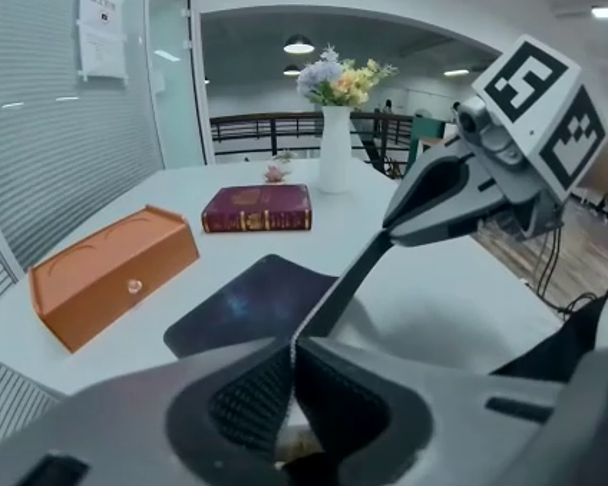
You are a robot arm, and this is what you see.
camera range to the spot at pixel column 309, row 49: 2.80 metres
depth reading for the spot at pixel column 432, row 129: 2.21 metres
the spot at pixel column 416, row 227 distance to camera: 0.17 metres
